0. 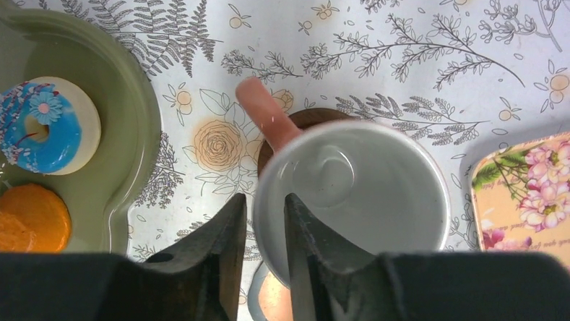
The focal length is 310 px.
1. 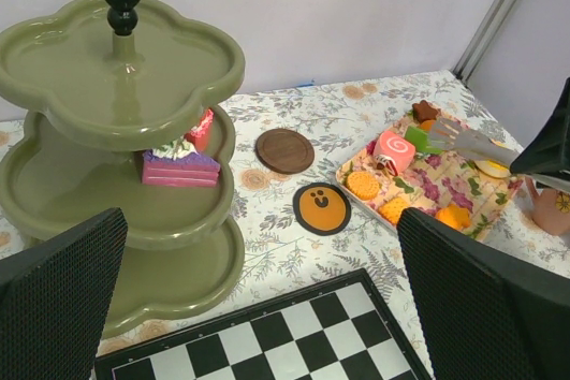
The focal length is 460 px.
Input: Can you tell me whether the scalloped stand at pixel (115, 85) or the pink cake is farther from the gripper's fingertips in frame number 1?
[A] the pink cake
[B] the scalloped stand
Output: A
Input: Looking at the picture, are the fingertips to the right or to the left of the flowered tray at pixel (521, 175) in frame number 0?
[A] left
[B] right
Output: A
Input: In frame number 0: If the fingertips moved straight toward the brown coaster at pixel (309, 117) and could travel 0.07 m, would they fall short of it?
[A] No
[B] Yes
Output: B
